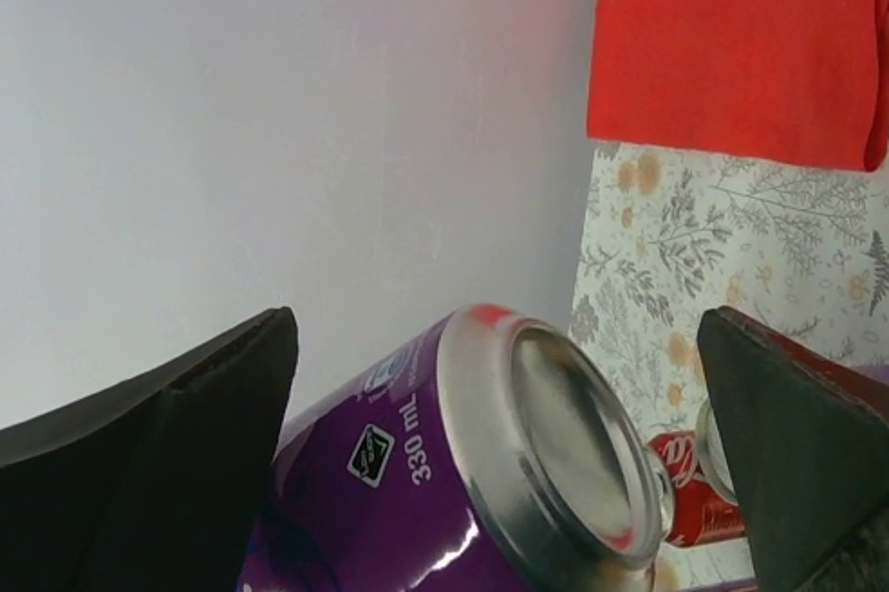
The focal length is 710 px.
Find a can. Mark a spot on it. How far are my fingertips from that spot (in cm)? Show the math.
Where the fingertips would meet: pixel (499, 309), depth ≈ 14.9 cm
Can: pixel (707, 518), depth ≈ 39.5 cm
Ahead = object depth − fingertip depth = 39.5 − 14.9 = 24.6 cm
Right of the fingertips ≈ 11.5 cm
Down from the fingertips ≈ 14.9 cm
Total distance = √(ahead² + right² + down²) = √(24.6² + 11.5² + 14.9²) = 31.0 cm
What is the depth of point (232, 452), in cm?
11.2
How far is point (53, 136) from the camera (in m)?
0.625
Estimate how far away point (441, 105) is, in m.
0.729
